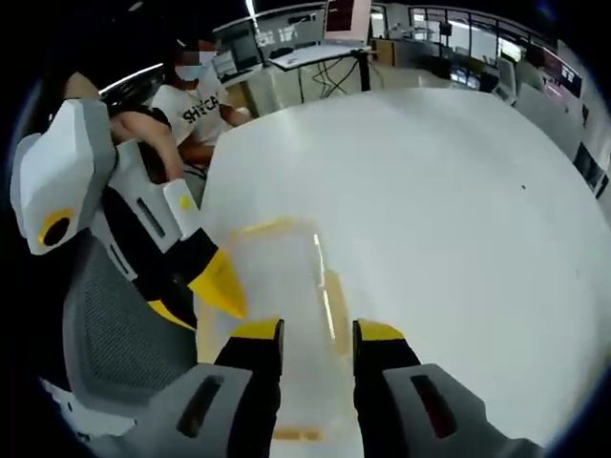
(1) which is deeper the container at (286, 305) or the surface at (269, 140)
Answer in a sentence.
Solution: Between the container at (286, 305) and the surface at (269, 140), the one lying at greater depth is the surface at (269, 140).
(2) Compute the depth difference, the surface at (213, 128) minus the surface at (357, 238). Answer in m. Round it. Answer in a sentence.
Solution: The extra depth of the surface at (213, 128) over the surface at (357, 238) is 0.45 m.
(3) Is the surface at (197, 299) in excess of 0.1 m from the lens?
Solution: Yes
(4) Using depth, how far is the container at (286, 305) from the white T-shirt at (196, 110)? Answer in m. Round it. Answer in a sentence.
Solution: A straight line from the container at (286, 305) to the white T-shirt at (196, 110) would be 0.80 m long.
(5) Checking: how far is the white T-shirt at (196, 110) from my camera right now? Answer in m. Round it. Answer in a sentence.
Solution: The white T-shirt at (196, 110) is at a depth of 0.59 m.
